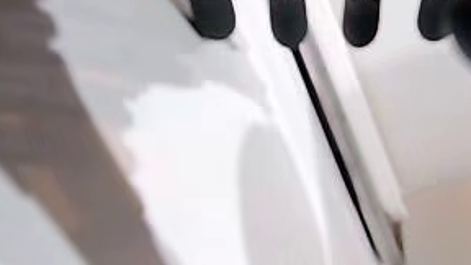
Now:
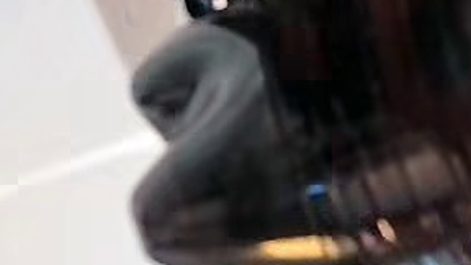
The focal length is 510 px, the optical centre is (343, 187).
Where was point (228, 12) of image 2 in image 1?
on the gripper
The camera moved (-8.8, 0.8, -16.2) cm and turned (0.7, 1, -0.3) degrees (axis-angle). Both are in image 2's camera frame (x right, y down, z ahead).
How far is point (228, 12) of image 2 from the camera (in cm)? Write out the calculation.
Same point in image 1: it moves with the camera, so can't triangulate
Estimated depth ≈ 10.4 cm
